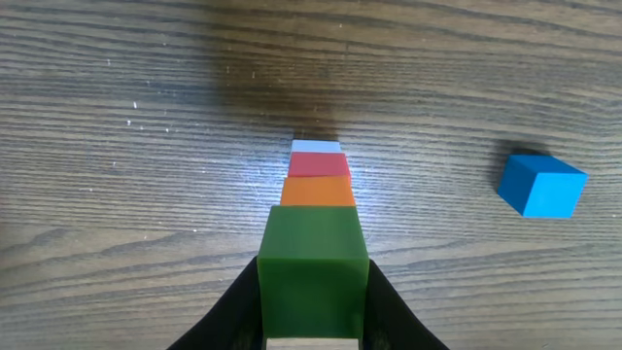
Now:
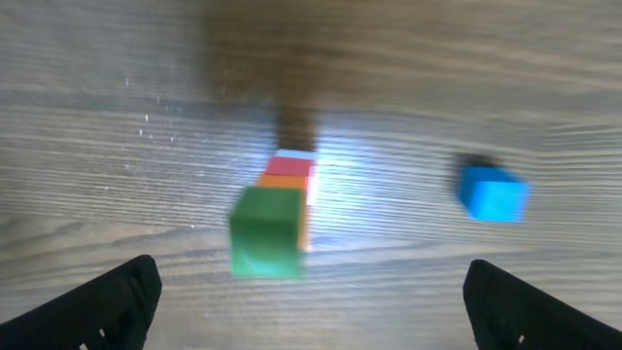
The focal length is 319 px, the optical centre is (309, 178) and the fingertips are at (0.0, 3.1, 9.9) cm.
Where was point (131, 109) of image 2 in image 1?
[116, 95]
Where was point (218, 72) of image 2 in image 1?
[220, 48]
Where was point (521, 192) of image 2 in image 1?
[578, 183]
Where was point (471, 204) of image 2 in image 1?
[515, 198]
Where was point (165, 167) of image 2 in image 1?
[160, 164]
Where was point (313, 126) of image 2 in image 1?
[334, 112]
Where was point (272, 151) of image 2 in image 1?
[286, 142]
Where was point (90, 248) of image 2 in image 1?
[76, 258]
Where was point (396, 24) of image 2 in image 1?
out of view
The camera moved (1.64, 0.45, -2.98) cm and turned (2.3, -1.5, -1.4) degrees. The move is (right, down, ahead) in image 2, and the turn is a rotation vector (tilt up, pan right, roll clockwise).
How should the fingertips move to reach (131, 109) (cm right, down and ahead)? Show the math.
In image 1: (116, 95)
Lens distortion: small
Corrected for the turn = (116, 95) rotated by (-2.3, 1.5, 1.4) degrees = (131, 105)
Disparity in y = 105 - 109 = -4 px, too small to triangulate
Estimated depth ≈ 20.2 cm
Right of the camera = (x - centre x) × depth / focal length = (131 - 309) × 20.2 / 319 = -11.3 cm
Down from the camera = (y - centre y) × depth / focal length = (109 - 178) × 20.2 / 319 = -4.4 cm
From the fingertips = (right, down, depth) - fingertips = (-11.3, -4.4, 20.2) - (0.0, 3.1, 9.9) = (-11.3, -7.5, 10.3) cm
Is that point where the fingertips would close? no
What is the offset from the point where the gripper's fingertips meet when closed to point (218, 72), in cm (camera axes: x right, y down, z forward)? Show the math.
In image 1: (220, 48)
Lens distortion: small
Corrected for the turn = (220, 48) rotated by (-2.3, 1.5, 1.4) degrees = (233, 62)
Disparity in x = 233 - 218 = 15 px
Pixels from centre = 233 - 309 = -76 px
Depth = (focal length × move right - pixels from centre × move ahead) / disparity = (319 × 1.64 - (-76) × (-2.98)) / 15 = (523.16 - 226.48) / 15 = 296.68 / 15 = 19.8 cm
Right of the camera = (x - centre x) × depth / focal length = (218 - 309) × 19.8 / 319 = -5.6 cm
Down from the camera = (y - centre y) × depth / focal length = (72 - 178) × 19.8 / 319 = -6.6 cm
From the fingertips = (right, down, depth) - fingertips = (-5.6, -6.6, 19.8) - (0.0, 3.1, 9.9) = (-5.6, -9.7, 9.9) cm
Is that point where the fingertips would close? no
